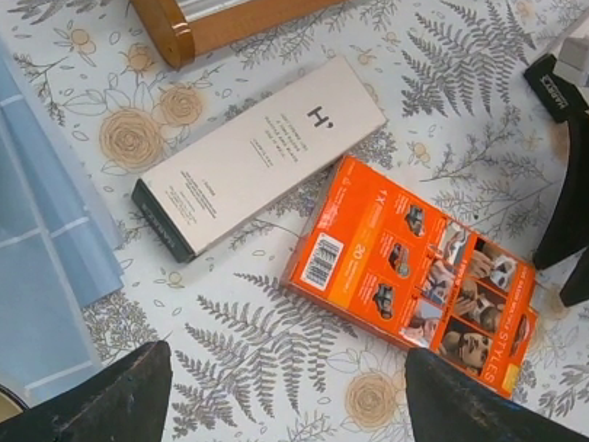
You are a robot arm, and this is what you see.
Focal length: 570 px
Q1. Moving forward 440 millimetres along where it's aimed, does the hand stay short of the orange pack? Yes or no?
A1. No.

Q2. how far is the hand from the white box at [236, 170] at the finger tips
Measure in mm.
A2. 220

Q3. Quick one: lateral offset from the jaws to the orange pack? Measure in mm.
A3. 61 to the right

